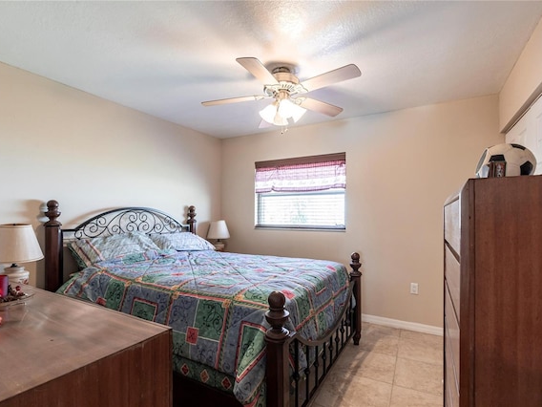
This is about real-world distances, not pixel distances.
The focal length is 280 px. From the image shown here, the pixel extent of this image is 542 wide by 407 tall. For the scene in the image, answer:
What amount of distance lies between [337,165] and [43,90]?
3125mm

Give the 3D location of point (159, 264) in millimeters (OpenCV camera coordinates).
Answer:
(-1044, 571, 2656)

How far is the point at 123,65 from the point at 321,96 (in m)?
1.79

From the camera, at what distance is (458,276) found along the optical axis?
89 centimetres

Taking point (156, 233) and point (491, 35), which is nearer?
point (491, 35)

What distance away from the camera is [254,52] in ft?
6.69

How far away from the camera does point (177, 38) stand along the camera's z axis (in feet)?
6.29

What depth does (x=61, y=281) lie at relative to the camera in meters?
2.56

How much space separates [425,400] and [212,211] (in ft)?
11.1

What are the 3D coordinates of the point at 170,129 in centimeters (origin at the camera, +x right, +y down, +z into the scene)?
(-133, -98, 374)

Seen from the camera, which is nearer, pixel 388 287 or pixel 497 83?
pixel 497 83

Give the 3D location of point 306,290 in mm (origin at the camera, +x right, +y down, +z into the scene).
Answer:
(252, 609, 1949)

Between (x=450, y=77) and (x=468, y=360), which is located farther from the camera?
(x=450, y=77)

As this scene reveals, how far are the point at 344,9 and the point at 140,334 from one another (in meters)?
1.87

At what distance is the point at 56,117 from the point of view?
104 inches

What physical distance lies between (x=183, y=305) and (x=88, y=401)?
3.74ft

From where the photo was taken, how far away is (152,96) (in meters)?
2.90

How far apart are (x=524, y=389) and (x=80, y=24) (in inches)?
105

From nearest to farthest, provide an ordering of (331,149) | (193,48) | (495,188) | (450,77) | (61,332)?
1. (495,188)
2. (61,332)
3. (193,48)
4. (450,77)
5. (331,149)

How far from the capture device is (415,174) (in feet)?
10.2

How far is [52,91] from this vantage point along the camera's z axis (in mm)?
2600

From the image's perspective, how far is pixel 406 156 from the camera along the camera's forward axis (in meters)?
3.17

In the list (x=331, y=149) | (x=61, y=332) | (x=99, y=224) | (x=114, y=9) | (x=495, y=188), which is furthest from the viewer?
(x=331, y=149)
